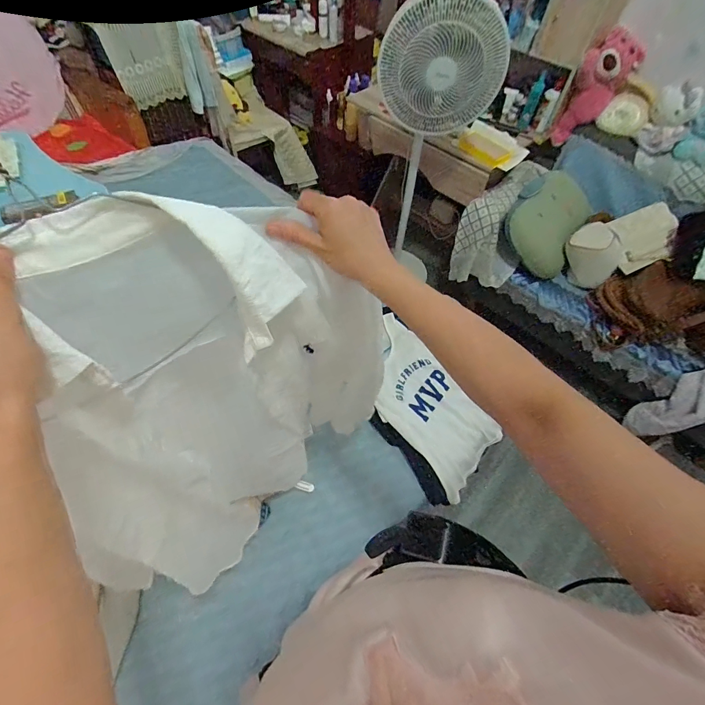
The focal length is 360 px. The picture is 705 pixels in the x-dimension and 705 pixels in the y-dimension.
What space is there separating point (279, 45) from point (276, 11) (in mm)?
184

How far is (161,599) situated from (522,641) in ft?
2.577

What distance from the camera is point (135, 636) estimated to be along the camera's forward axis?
705mm

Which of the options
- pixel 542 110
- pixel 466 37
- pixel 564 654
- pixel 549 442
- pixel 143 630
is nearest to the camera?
pixel 564 654

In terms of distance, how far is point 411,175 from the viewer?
1523mm

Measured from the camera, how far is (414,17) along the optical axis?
0.984 m

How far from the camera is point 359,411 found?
768 mm

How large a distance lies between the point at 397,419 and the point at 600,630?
77.0cm

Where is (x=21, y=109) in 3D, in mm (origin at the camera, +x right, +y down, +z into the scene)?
(-1454, -1066, 1598)

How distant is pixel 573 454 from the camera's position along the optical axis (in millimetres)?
319

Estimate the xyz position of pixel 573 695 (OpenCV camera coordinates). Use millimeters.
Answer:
(110, 171, 181)

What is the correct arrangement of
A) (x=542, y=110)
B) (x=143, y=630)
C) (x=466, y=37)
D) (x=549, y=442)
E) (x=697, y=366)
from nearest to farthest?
(x=549, y=442) → (x=143, y=630) → (x=466, y=37) → (x=697, y=366) → (x=542, y=110)

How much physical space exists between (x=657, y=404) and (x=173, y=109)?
92.15 inches

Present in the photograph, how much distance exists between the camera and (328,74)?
1895 mm

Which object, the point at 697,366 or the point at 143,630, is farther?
the point at 697,366

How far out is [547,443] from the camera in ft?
1.106

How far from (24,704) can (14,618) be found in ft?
0.149

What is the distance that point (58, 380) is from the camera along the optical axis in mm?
278

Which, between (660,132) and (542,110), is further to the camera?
(542,110)

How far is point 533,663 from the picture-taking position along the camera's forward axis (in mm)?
203

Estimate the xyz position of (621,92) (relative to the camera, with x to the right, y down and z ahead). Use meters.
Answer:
(0.991, -0.957, 1.339)

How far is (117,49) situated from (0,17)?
51.9cm

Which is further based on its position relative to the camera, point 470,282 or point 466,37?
point 470,282
